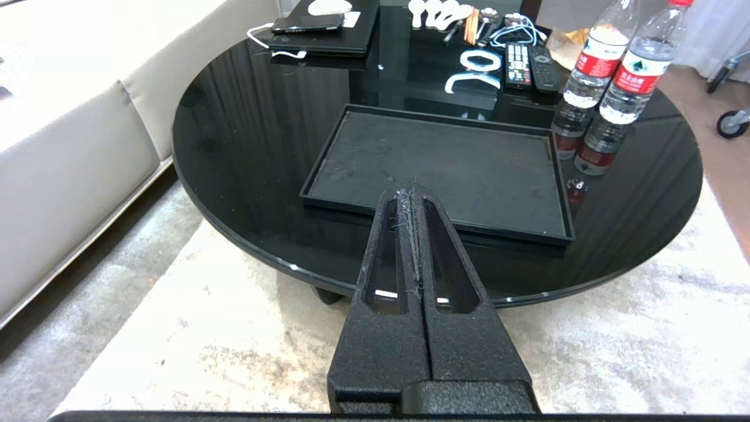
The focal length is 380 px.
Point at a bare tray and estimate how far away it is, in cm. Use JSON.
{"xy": [445, 164], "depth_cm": 58.9}
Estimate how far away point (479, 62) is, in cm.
85.8
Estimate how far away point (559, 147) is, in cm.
63.8
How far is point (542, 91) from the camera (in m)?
0.745
